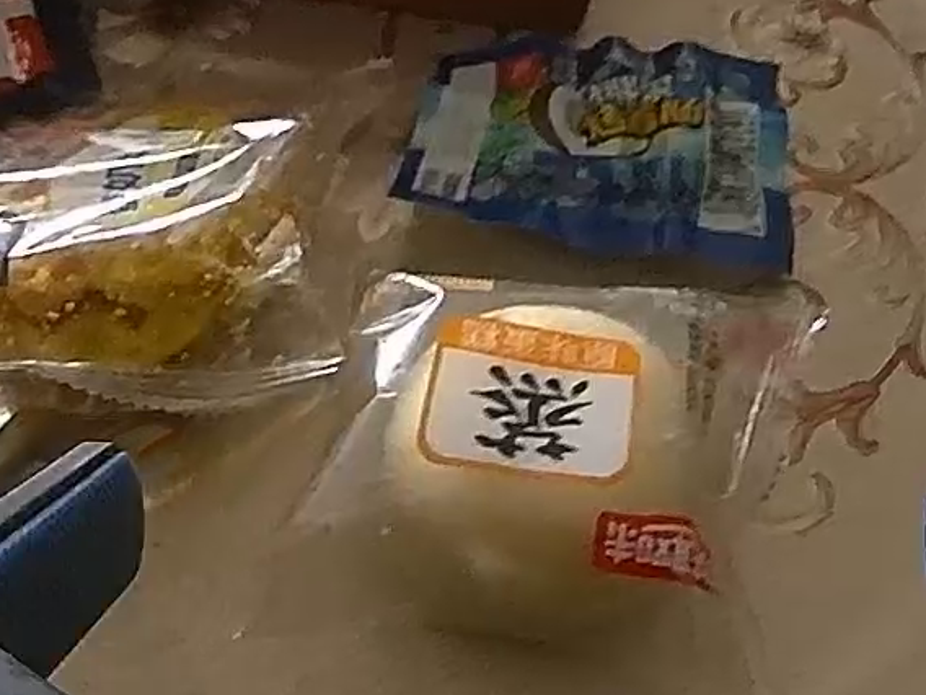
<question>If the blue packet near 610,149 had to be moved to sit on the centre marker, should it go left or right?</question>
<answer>left</answer>
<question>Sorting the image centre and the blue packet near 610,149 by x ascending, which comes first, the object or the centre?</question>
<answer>the centre</answer>
